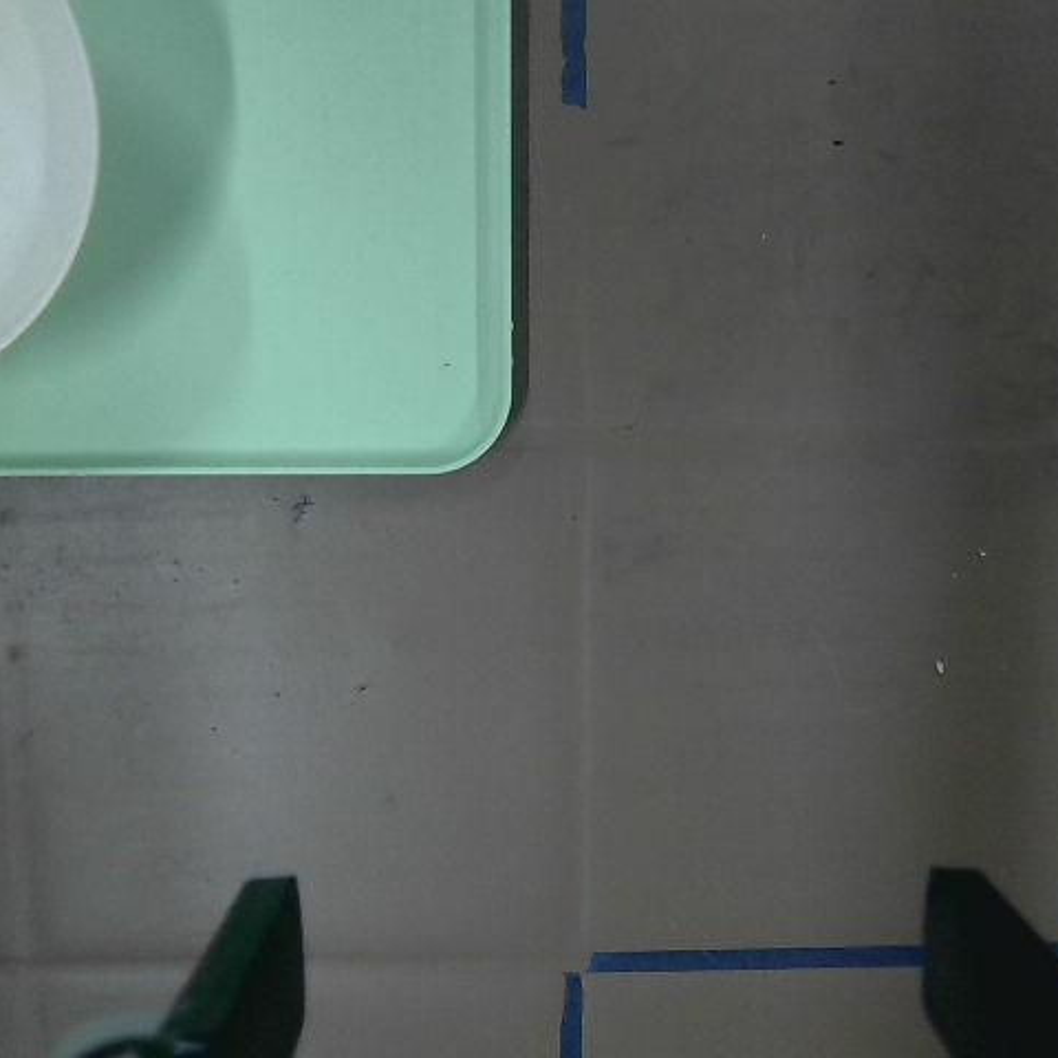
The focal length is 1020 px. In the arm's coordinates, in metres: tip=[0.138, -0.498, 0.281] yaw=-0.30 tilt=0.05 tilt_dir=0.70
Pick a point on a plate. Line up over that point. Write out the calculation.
Plate: pixel (9, 155)
Going straight down, the gripper lands at: (547, 627)
Error right in the image ≈ -0.210 m
Error up in the image ≈ 0.199 m
Image right, in the arm's axes = (cos(yaw), sin(yaw)) = (cos(-0.30), sin(-0.30)) = (0.955, -0.296)
Image up, in the arm's axes = (-sin(yaw), cos(yaw)) = (0.296, 0.955)
Move = error right × image right + error up × image up = -0.210 × (0.955, -0.296) + 0.199 × (0.296, 0.955) = (-0.142, 0.252) m
Target = tip + move = (0.138, -0.498) + (-0.142, 0.252) = (-0.004, -0.246) m
Length of the move = √((-0.142)² + 0.252²) = 0.289 m
Lined up before the move (within 0.02 m)? 0.289 ≥ 0.02, so no
